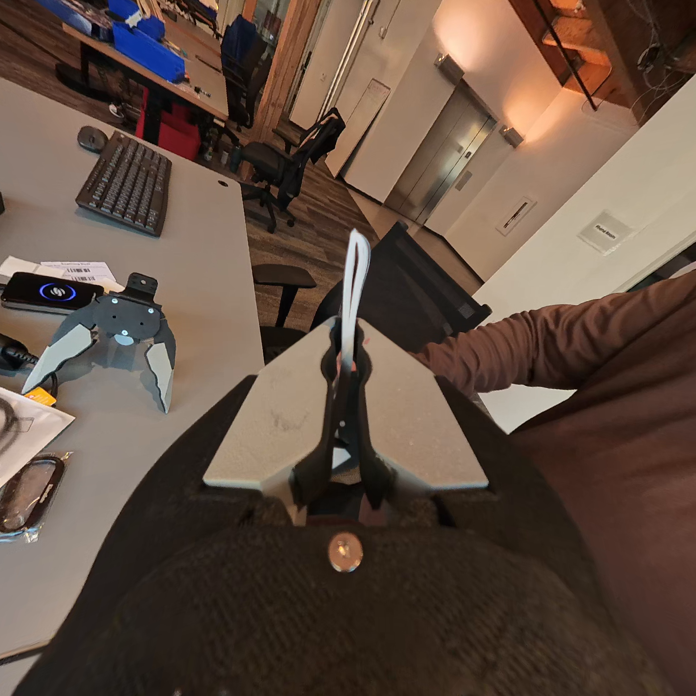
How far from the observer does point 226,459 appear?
6.9 cm

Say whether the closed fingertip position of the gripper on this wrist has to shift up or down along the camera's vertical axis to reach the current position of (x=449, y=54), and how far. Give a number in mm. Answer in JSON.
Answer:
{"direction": "up", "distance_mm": 4313}

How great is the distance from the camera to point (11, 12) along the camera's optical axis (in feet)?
9.31

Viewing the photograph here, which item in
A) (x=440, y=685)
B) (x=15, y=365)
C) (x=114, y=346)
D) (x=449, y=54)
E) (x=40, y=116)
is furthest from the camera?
(x=449, y=54)

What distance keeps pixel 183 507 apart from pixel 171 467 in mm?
12

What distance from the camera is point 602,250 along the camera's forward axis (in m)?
2.08

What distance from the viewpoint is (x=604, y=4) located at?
279.3cm

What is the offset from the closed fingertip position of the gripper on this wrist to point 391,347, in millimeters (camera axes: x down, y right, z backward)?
(15, 16, 43)

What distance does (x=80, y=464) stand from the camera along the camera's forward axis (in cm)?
34.0

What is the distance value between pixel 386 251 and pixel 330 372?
38.82 inches

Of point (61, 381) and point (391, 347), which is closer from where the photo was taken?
point (391, 347)

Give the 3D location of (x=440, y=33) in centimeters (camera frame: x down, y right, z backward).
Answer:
(-444.9, 130.5, -413.1)

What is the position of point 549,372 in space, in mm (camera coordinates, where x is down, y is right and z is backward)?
(35, 284, -412)

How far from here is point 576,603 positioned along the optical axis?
47mm

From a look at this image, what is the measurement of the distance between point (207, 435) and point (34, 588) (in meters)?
0.37

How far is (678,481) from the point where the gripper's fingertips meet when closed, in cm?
26.8

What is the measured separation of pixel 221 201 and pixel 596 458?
1.09 m

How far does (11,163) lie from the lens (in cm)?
59.2

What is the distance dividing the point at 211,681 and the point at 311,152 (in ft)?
9.26

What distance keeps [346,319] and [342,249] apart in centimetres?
333.4

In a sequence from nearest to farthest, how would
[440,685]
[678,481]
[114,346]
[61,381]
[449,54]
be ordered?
[440,685] < [678,481] < [61,381] < [114,346] < [449,54]

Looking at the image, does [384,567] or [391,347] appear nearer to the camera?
[384,567]

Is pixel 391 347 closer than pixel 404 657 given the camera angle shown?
No

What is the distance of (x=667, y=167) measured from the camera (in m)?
1.85

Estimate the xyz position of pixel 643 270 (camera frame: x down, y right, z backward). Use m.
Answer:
(-0.508, 1.938, -1.916)

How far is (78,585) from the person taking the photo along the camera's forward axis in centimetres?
28.1

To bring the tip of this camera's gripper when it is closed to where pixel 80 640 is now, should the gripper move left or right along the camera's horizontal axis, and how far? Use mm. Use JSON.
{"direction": "left", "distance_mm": 39}
